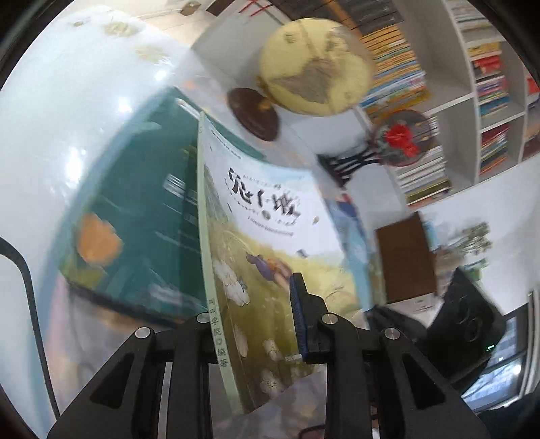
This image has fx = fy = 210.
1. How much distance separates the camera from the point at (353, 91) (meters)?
0.243 metres.
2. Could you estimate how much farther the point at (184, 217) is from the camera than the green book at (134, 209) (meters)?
0.035 metres.
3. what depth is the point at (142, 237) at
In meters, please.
0.152 metres.
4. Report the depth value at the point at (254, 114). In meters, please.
0.349 metres.
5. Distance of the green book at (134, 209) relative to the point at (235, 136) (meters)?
0.205 metres.
